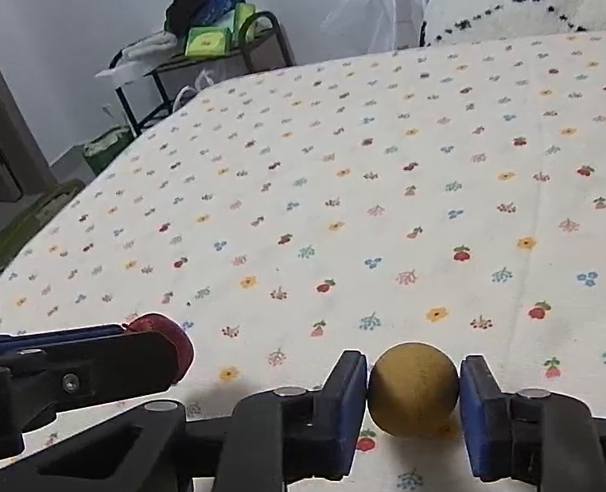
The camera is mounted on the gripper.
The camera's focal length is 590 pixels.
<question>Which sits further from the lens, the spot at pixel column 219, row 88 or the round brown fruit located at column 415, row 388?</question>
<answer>the spot at pixel column 219, row 88</answer>
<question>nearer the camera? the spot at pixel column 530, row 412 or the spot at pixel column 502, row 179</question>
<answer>the spot at pixel column 530, row 412</answer>
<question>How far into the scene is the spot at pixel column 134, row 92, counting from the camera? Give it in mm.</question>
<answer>roughly 2023 millimeters</answer>
